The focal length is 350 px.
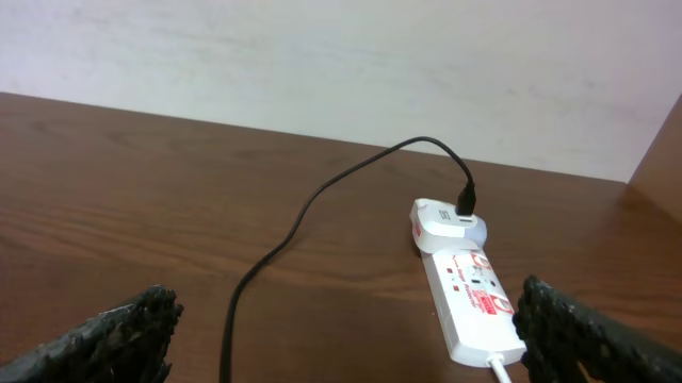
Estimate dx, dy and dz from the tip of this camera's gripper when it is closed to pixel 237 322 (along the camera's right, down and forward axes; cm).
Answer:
(-8.1, 7.2, 18.2)

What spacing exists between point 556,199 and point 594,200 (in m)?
0.071

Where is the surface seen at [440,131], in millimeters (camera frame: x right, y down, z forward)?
(180, -103, 608)

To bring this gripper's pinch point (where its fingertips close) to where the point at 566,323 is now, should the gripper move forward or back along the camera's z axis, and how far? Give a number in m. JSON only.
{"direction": "back", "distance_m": 0.021}

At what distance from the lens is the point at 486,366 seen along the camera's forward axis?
26.7 cm

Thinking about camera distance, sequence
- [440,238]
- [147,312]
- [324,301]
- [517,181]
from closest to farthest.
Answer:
[147,312] → [324,301] → [440,238] → [517,181]

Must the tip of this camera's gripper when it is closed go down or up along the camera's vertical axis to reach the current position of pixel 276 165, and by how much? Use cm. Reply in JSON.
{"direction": "up", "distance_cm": 7.1}

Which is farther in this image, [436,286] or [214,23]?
[214,23]

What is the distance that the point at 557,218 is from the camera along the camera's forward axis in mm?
489

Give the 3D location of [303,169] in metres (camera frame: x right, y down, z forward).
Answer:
(-0.051, -0.030, 0.511)

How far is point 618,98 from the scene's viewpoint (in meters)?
0.570

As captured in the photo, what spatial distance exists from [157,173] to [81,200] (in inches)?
3.50

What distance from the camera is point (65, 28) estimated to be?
21.18 inches

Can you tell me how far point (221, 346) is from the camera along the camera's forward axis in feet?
0.845

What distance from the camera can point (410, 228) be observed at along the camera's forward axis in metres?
0.424

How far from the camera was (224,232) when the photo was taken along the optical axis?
36.9cm

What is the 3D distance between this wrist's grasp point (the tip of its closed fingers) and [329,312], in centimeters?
21.6

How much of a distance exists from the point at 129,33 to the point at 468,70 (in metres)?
0.542

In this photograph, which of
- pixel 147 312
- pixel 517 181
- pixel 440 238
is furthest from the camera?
pixel 517 181

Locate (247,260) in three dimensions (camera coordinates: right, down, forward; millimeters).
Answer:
(-88, 69, 339)

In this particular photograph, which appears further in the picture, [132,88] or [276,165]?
[132,88]

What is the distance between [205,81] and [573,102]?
0.618 m

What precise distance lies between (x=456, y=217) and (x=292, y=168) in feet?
0.823

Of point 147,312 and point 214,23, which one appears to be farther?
point 214,23

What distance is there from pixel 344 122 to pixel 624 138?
495mm

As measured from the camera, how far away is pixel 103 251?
1.057ft

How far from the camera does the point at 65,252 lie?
315 millimetres
